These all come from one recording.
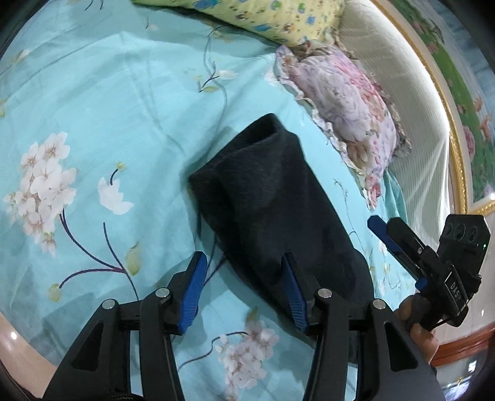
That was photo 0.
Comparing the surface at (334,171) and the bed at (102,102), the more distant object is the surface at (334,171).
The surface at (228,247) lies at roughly 5.2 inches from the camera.
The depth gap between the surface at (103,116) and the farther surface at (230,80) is 3.3 inches.
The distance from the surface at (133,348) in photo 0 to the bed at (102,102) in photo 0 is 6.6 inches.
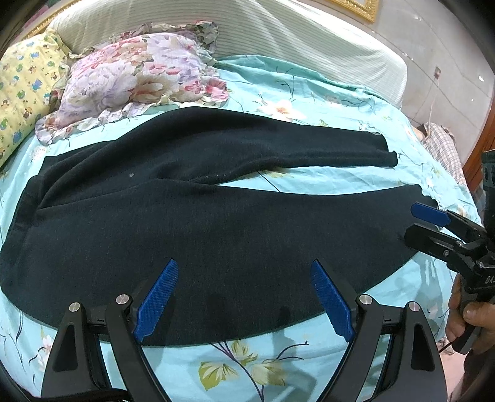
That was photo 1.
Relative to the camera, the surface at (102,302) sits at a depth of 4.4 inches.
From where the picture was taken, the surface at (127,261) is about 5.5 inches away.
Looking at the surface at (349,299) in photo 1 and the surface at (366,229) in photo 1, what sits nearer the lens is the surface at (349,299) in photo 1.
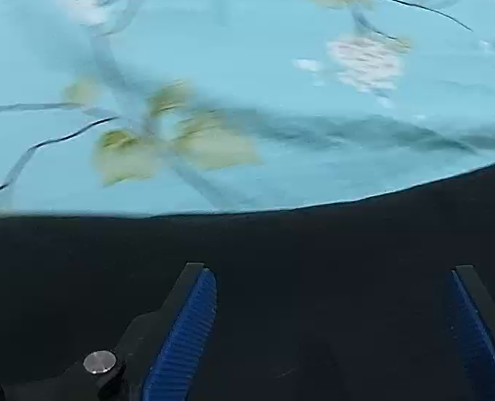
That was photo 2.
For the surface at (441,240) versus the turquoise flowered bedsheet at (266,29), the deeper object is the turquoise flowered bedsheet at (266,29).
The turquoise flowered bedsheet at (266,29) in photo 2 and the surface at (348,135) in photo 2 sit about 3.8 inches from each other.
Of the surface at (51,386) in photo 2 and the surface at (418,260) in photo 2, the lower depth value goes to the surface at (51,386) in photo 2.
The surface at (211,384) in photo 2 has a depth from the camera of 6.8 inches.
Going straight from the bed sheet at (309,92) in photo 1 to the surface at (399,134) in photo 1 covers 12.6 inches.
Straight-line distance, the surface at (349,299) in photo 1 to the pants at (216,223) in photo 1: 5.3 inches.
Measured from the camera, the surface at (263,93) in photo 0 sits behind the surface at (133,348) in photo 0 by 6.6 inches.
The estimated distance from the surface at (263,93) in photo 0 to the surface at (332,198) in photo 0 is 7.9 inches.
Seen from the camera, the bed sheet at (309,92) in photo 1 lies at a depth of 17.7 inches.
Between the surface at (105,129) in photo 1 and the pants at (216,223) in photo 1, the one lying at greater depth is the surface at (105,129) in photo 1.
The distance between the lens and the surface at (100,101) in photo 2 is 9.0 inches.
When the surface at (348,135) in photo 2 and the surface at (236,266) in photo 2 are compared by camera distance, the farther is the surface at (348,135) in photo 2.
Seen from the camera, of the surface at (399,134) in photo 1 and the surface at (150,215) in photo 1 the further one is the surface at (399,134) in photo 1.
